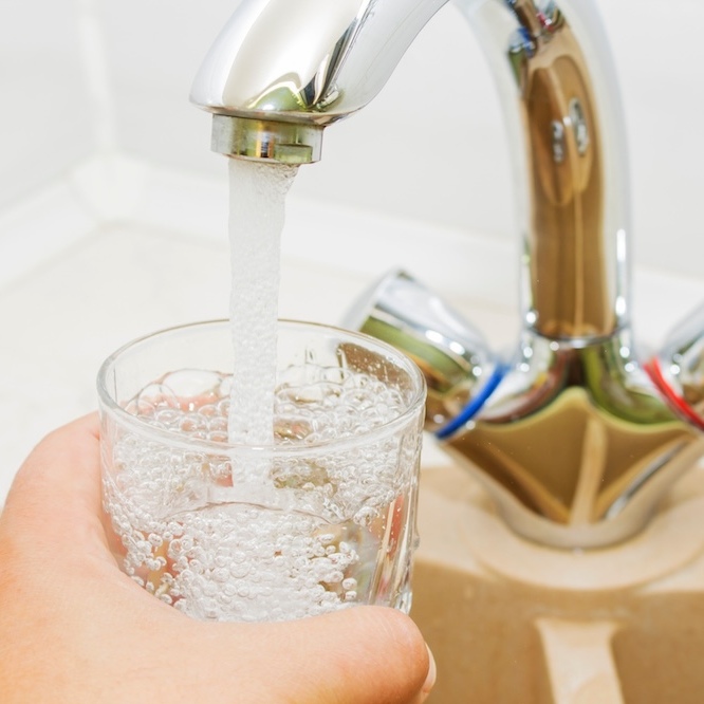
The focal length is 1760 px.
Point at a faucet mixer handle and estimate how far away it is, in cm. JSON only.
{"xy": [429, 344], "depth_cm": 53.8}
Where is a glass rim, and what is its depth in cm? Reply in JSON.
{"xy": [271, 448], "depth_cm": 37.0}
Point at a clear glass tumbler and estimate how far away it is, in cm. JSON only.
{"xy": [273, 489], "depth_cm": 38.6}
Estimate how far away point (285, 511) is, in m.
0.389
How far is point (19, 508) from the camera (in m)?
0.417
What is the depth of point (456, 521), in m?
0.576
